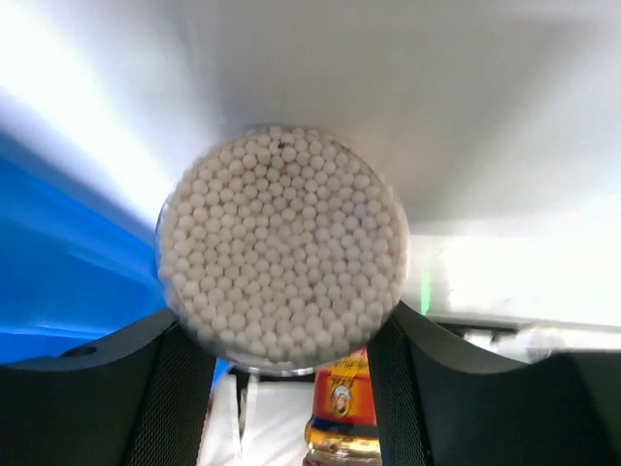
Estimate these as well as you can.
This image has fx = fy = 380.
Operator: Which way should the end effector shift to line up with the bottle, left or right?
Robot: right
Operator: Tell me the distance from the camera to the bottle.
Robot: 259 mm
